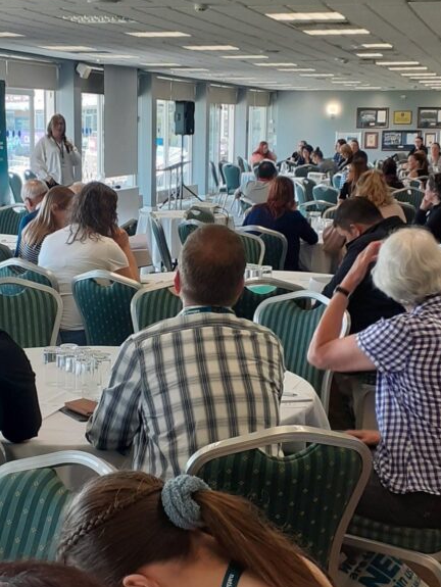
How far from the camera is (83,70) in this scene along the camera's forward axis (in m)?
18.9

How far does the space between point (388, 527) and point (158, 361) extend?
96 centimetres

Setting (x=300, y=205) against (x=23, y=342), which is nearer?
(x=23, y=342)

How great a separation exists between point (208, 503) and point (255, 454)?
100cm

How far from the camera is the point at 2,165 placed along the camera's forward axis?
14870 mm

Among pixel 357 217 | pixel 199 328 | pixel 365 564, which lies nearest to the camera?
pixel 199 328

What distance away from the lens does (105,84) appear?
806 inches

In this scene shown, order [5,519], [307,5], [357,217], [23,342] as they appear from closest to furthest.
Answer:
[5,519], [23,342], [357,217], [307,5]

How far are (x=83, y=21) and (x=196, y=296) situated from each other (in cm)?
956

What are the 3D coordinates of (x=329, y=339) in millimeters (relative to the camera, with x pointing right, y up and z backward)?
(390, -166, -3843)

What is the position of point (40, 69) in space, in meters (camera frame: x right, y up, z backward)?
(-3.07, 3.80, -18.22)

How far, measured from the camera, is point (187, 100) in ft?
81.0

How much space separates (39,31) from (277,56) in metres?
5.19

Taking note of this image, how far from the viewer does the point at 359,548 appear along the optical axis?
3218 mm

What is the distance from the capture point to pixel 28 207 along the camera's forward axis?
9.08m

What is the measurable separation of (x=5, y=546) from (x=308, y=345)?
2.51 m

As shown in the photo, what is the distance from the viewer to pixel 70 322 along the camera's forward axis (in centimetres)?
566

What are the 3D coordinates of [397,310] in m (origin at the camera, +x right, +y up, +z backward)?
(0.83, -0.08, -5.05)

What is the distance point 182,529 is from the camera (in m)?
1.49

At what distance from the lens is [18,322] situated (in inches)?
186

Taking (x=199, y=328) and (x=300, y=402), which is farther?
(x=300, y=402)

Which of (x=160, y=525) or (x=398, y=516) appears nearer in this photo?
(x=160, y=525)

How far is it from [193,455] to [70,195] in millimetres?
4090
